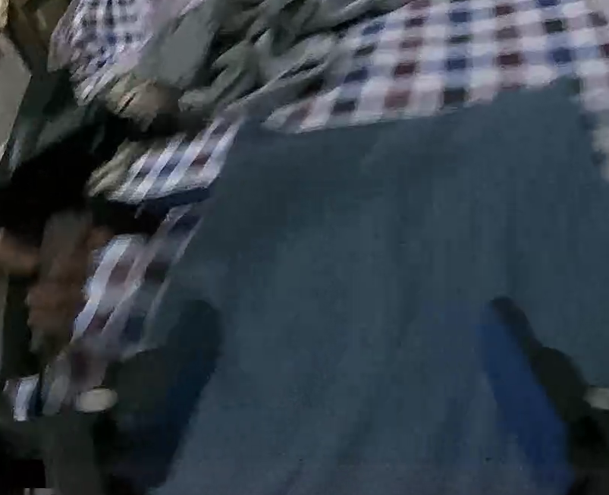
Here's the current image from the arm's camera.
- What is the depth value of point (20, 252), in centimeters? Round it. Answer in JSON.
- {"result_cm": 27}
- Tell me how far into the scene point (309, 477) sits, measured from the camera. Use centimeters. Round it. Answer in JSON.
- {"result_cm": 19}
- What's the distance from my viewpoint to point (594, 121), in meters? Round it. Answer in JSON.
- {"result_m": 0.28}
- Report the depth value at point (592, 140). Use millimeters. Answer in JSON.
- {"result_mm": 236}
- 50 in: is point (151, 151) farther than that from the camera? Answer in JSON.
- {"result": false}
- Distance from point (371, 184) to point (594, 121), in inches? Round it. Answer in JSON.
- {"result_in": 7}
